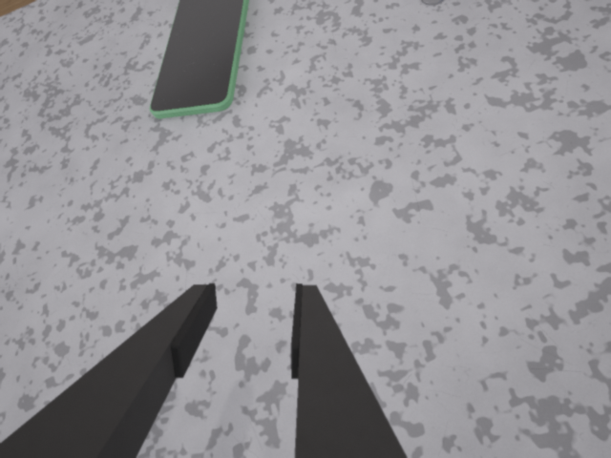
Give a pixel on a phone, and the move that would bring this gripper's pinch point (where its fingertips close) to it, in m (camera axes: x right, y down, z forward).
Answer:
(200,58), offset (-0.071, -0.170, 0.167)

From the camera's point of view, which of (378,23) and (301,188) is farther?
(378,23)

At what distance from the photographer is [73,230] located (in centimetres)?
26.3

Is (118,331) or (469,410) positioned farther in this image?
(118,331)

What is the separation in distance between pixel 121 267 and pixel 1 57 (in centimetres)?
33.2

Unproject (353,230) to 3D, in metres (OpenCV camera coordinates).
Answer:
(0.030, 0.001, 0.214)

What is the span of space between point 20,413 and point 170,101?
23.8 centimetres

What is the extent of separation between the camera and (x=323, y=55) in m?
0.278

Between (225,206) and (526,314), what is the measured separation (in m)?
0.190

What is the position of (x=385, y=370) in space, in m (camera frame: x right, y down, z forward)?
(0.041, 0.074, 0.180)

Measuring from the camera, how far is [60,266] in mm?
252

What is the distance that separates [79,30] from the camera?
37.0cm

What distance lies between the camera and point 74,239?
25.9 centimetres

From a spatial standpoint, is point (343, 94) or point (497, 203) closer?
point (497, 203)

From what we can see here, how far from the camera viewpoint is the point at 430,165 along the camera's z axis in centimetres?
22.0

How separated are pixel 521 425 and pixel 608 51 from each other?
0.236 m

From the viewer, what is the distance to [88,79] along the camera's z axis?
1.090 feet

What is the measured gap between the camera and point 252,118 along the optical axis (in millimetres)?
268
